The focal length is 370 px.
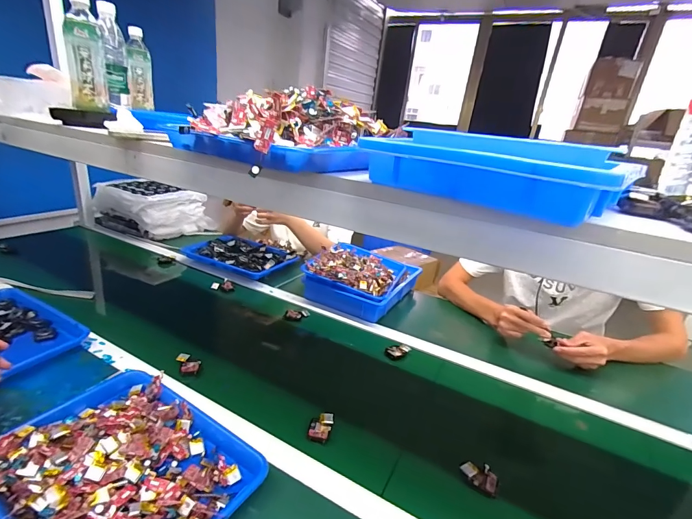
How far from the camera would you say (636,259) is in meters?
0.31

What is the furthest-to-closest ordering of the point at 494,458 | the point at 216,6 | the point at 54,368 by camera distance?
1. the point at 216,6
2. the point at 494,458
3. the point at 54,368

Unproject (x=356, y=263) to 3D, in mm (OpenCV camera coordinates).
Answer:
(27, 12, 1095)

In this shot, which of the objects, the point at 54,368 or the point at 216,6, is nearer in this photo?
the point at 54,368

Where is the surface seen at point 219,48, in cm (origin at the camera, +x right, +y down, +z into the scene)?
(-78.7, -129.7, 226.4)

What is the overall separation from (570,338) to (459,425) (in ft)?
1.57

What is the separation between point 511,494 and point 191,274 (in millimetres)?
1169

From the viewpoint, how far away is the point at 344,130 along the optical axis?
456 mm

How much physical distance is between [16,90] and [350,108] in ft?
2.20

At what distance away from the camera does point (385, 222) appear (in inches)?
16.28

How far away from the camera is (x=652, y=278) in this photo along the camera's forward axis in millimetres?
316

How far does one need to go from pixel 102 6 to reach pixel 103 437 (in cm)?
75.2

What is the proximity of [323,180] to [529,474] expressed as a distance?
1133 mm

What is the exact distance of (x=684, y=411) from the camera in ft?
2.89

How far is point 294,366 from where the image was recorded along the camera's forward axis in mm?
1498

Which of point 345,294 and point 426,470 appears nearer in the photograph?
point 426,470

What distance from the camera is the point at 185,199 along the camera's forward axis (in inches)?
50.84

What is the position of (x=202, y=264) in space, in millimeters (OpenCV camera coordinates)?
(-435, 16, 1081)

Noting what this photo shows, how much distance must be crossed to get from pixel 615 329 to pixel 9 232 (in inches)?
92.00

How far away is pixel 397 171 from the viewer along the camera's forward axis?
0.35 meters

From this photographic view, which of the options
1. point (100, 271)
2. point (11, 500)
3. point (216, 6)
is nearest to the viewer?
point (11, 500)

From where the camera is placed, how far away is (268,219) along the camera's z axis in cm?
113.5
